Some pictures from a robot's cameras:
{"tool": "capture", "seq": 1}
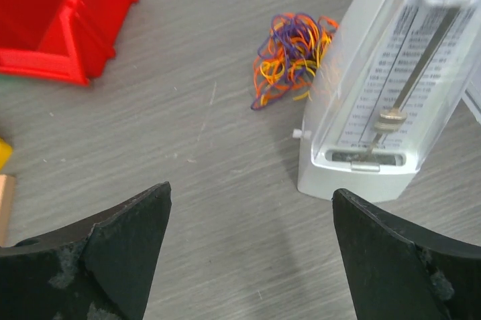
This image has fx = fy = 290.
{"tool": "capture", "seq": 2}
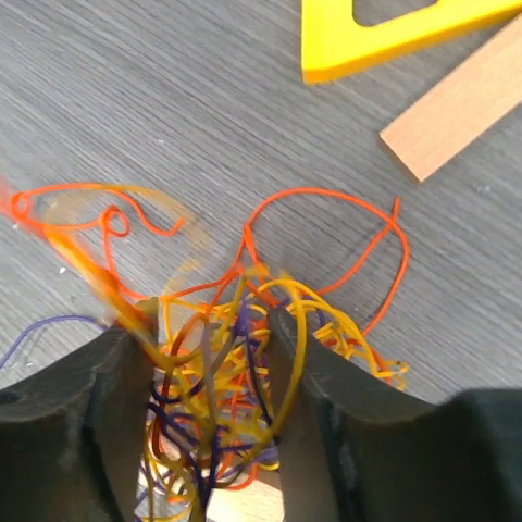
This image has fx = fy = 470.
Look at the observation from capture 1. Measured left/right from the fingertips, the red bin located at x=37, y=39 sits 11 inches to the left.
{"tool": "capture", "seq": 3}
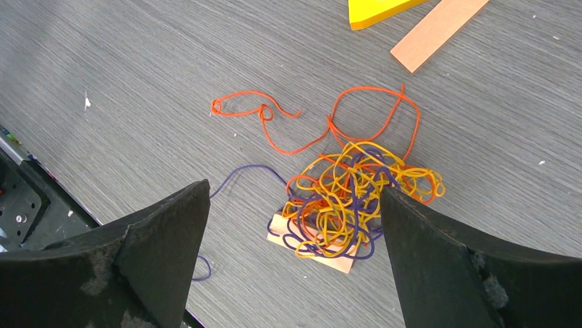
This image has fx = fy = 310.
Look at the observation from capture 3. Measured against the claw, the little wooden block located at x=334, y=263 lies right.
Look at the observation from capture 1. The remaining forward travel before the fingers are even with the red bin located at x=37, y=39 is 10 inches.
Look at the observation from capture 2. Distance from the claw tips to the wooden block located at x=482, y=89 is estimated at 5 inches.
